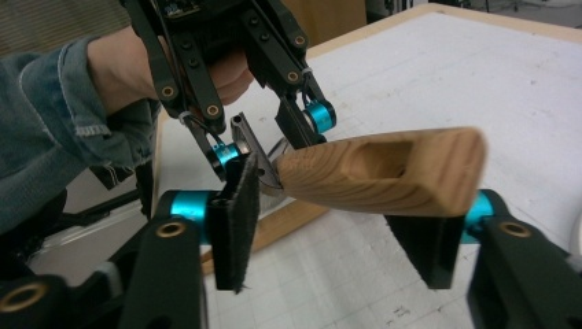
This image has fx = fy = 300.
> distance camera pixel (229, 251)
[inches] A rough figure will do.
roughly 3in
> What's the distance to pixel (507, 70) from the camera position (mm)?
roughly 334mm
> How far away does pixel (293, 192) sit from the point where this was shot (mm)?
roughly 126mm
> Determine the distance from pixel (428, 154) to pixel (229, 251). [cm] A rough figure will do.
roughly 5cm
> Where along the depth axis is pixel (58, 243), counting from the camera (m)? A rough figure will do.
roughly 1.33m
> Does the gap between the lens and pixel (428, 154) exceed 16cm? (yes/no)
no
